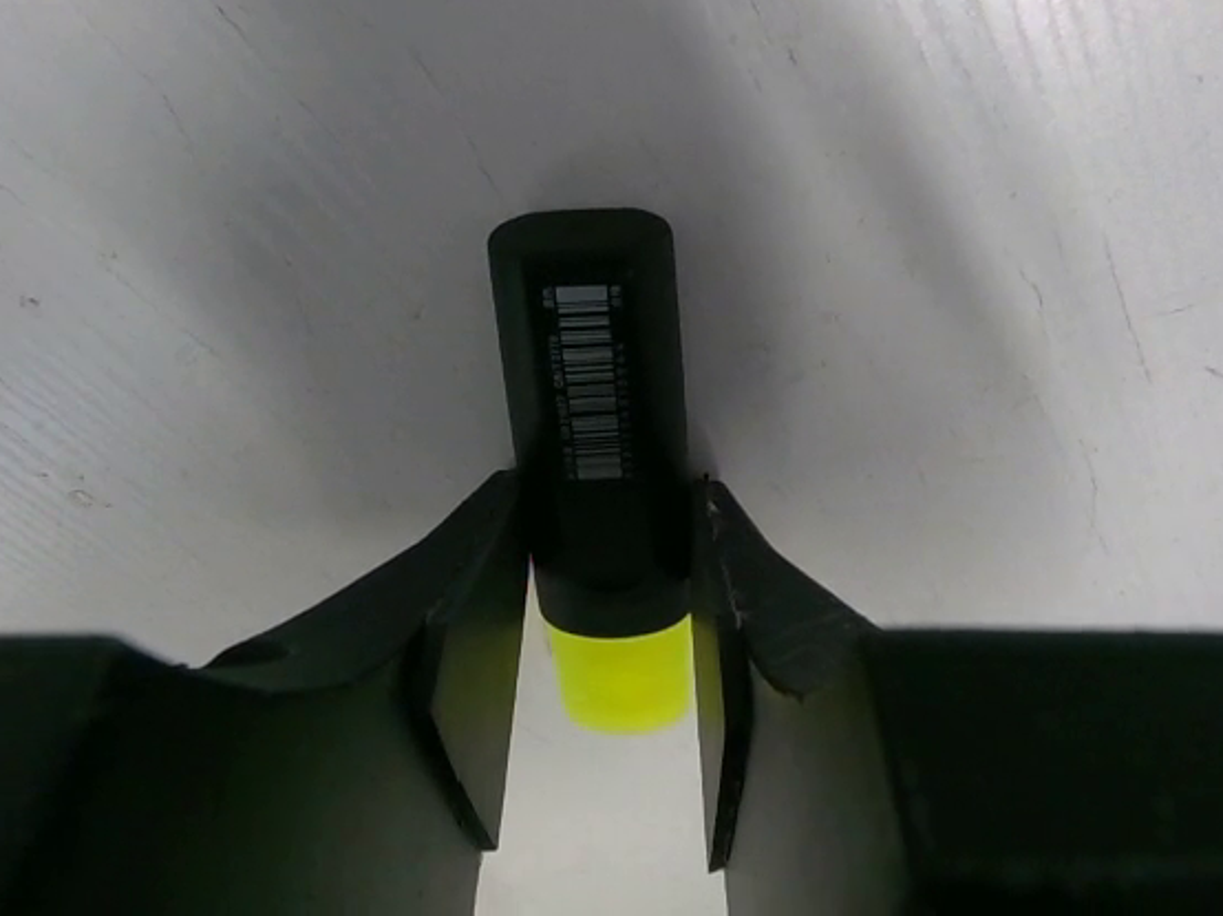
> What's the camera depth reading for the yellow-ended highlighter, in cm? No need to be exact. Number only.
11
